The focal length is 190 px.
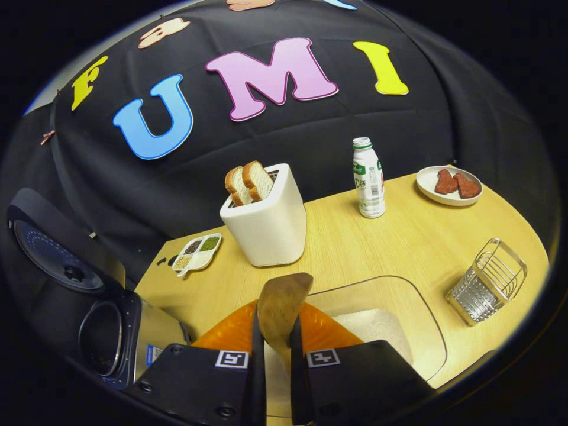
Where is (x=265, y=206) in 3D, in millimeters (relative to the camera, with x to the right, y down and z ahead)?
(-29, -12, 301)

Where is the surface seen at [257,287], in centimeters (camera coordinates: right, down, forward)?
(-5.2, 16.5, 34.3)

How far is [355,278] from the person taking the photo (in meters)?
0.294

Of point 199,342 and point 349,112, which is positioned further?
point 349,112

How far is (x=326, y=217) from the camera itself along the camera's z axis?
1.617 feet

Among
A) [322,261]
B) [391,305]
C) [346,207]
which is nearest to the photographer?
[391,305]

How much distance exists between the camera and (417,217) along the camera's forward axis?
35.9 cm

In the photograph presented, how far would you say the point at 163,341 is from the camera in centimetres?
17.5

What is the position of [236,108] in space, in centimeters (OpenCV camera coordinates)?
(-14.0, -36.4, 49.0)

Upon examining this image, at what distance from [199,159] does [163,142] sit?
15.2 centimetres

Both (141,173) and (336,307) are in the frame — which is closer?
(336,307)

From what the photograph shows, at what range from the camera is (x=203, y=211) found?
647mm

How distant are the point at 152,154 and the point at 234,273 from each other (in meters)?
0.522

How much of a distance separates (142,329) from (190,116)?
0.624 meters

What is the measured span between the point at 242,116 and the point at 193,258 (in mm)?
495

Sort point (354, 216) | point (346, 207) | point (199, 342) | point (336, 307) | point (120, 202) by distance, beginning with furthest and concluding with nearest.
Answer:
point (120, 202)
point (346, 207)
point (354, 216)
point (336, 307)
point (199, 342)

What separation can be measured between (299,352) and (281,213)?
0.853 feet

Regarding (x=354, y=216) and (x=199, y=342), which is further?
(x=354, y=216)

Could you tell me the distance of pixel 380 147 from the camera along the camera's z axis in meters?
0.597

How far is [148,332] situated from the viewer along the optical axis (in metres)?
0.162

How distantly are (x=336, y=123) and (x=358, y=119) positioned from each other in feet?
0.291

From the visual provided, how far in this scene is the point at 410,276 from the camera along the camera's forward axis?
0.248 metres

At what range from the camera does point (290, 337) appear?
0.086m
